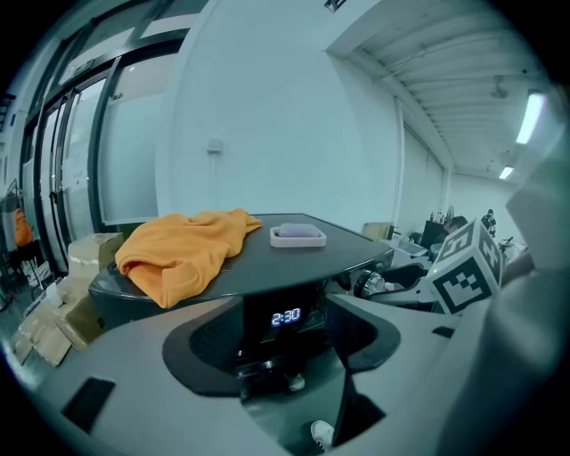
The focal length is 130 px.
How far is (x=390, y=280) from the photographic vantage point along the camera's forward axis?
223 mm

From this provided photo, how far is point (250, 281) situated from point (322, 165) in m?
1.047

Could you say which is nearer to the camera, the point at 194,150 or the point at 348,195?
the point at 194,150

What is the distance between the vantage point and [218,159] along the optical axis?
28.82 inches

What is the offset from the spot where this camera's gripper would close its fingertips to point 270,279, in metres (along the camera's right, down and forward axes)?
(-0.027, 0.013, 0.062)

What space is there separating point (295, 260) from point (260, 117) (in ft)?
3.149

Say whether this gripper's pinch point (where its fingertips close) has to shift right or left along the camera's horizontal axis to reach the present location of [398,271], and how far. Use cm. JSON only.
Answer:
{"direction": "right", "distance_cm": 21.5}

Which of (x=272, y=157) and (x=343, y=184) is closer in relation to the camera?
(x=272, y=157)

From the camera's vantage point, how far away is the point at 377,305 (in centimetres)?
7.6

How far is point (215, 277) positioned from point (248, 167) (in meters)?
0.804

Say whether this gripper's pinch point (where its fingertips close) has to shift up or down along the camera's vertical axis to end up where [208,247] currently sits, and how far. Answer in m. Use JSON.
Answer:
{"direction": "up", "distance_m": 0.025}

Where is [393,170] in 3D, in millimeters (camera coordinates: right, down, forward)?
(1315, -711, 1296)

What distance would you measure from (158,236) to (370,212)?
5.219 ft

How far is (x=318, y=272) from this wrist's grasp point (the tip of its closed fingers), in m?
0.089

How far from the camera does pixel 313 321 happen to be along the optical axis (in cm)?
18.6

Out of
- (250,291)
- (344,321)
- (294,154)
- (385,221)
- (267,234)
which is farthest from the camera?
(385,221)

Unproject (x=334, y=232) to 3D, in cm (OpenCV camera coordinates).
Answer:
(15.0, 0.9, 39.2)

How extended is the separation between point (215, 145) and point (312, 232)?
0.819m

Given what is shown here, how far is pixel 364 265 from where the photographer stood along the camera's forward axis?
0.686 ft

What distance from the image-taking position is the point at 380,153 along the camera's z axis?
1.158 meters

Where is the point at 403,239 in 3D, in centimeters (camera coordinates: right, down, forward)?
(173.7, 14.6, 158.5)

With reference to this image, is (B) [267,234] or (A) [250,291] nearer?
(A) [250,291]

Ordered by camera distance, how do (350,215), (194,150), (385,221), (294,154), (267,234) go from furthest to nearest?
(385,221)
(350,215)
(294,154)
(194,150)
(267,234)

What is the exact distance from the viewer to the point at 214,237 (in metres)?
0.230

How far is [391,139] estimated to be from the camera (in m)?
1.181

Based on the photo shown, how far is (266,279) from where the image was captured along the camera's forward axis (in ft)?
0.558

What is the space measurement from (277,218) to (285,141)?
2.061ft
